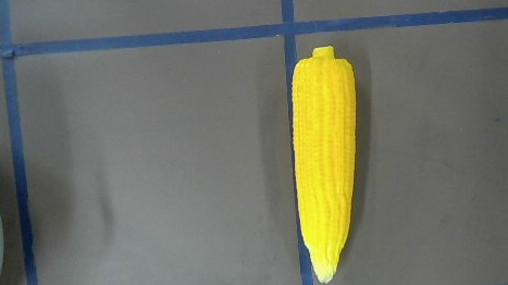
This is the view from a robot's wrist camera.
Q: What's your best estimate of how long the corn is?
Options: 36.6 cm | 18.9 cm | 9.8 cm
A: 18.9 cm
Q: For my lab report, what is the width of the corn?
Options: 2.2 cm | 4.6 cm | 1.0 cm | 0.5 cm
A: 4.6 cm
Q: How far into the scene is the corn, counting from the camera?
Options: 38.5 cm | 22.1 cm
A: 38.5 cm
